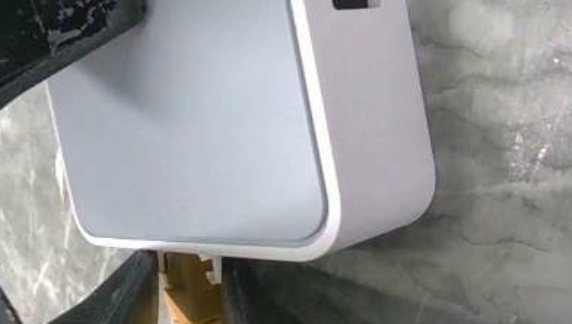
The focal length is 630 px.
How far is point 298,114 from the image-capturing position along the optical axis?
0.304 ft

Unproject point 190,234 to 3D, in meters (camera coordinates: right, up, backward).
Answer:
(-0.019, -0.014, -0.120)

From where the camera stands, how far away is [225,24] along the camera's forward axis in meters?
0.10

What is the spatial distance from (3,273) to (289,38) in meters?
0.29

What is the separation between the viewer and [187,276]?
0.472 feet

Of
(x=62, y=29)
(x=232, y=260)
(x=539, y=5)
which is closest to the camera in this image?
(x=539, y=5)

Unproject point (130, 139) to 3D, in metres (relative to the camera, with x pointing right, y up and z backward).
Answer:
(-0.033, 0.005, -0.132)

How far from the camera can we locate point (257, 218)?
0.10m

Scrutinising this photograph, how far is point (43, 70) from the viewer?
0.11m

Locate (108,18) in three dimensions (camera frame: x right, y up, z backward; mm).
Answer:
(-32, 26, -111)

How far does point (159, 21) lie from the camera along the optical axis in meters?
0.12

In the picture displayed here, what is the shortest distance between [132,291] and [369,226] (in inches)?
1.71

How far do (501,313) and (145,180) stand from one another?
71 millimetres

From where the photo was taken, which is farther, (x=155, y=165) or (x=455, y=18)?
(x=155, y=165)

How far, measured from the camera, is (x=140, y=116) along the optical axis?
0.13m

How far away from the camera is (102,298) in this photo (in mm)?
105

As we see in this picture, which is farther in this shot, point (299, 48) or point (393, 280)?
point (393, 280)

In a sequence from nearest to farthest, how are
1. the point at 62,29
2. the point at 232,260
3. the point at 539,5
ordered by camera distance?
the point at 539,5 → the point at 62,29 → the point at 232,260

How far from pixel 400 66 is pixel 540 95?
0.067ft

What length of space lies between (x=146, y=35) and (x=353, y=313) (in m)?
0.07

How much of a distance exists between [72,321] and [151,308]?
3.4 centimetres

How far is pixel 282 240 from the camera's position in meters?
0.10

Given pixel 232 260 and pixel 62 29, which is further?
pixel 232 260
